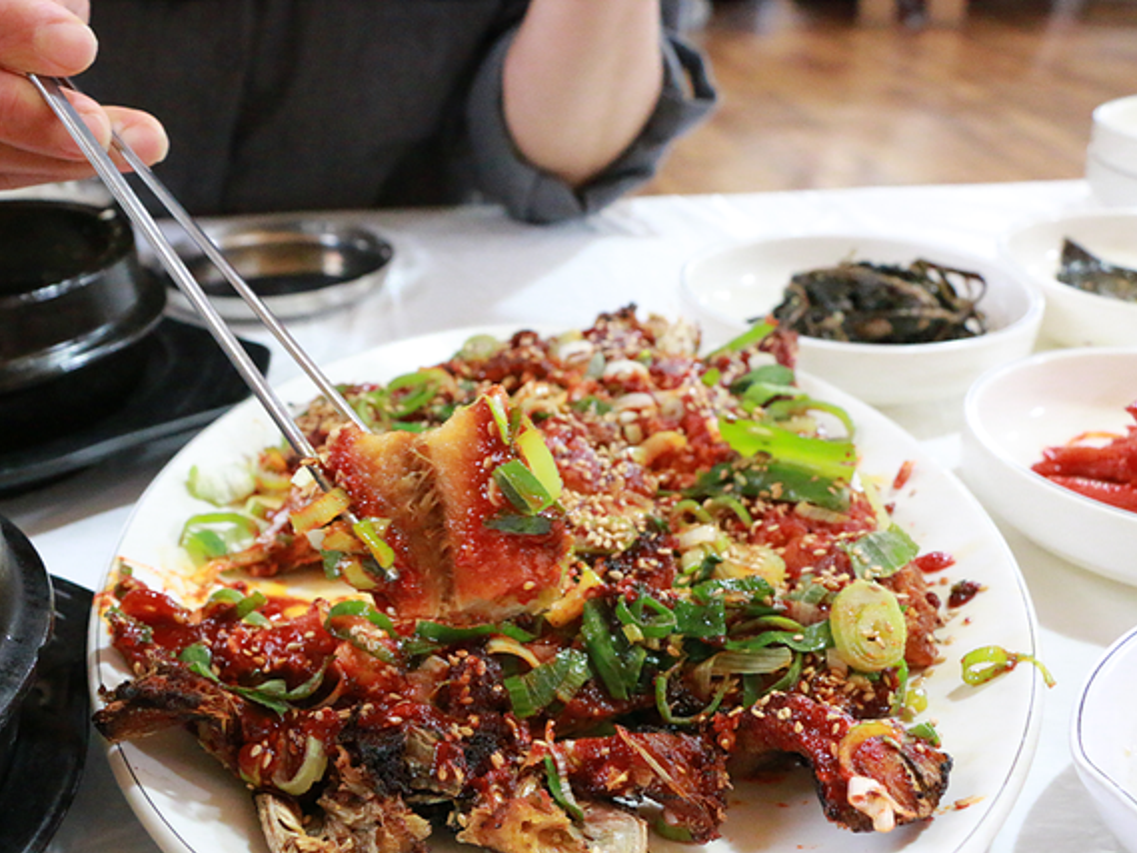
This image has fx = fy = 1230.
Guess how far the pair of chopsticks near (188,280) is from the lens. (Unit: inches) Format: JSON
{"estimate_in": 12.8}
